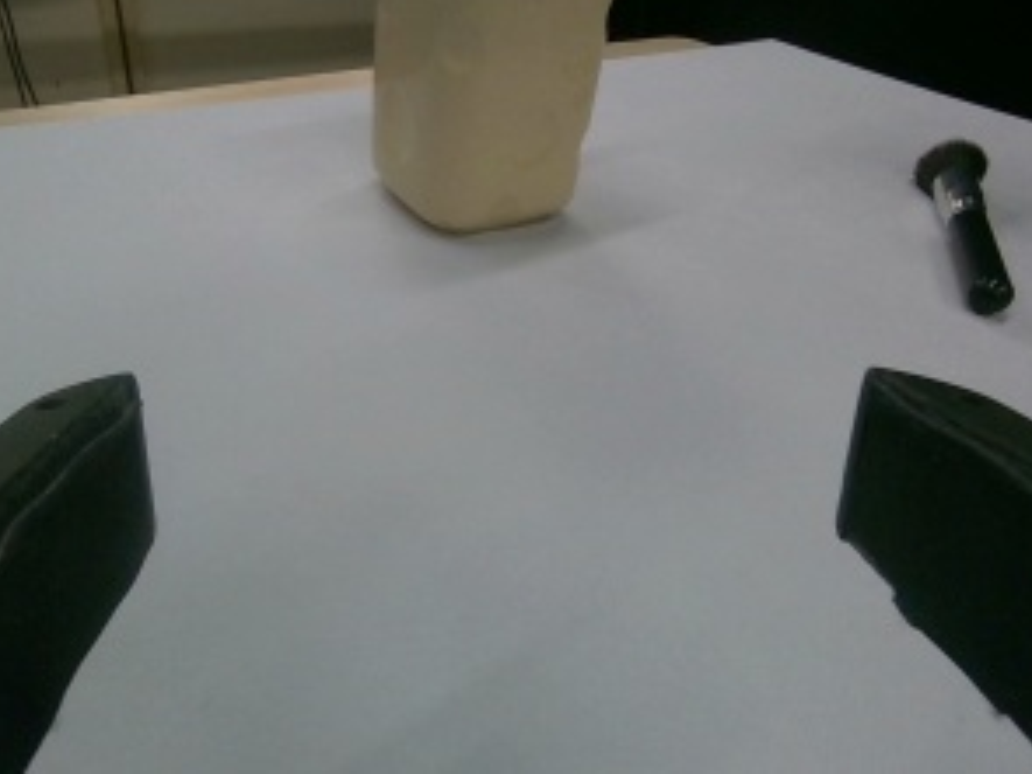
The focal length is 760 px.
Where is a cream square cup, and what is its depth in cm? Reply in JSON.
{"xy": [488, 36], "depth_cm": 28.6}
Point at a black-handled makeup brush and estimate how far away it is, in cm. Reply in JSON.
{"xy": [953, 166], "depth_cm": 40.8}
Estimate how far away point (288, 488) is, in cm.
21.4
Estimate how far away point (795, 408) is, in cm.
26.0
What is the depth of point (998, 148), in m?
0.492
